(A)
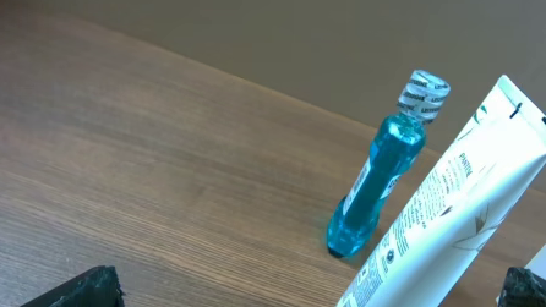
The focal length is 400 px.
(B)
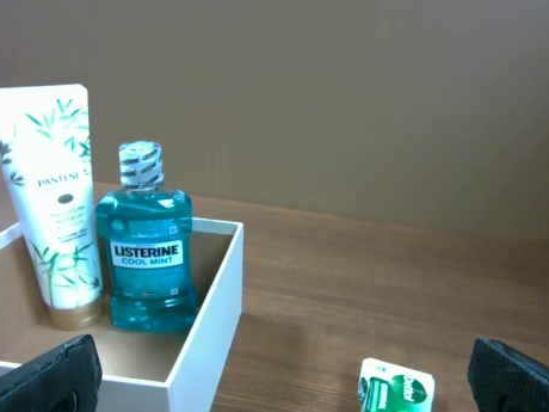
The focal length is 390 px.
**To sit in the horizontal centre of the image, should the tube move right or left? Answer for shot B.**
right

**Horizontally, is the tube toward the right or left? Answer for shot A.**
right

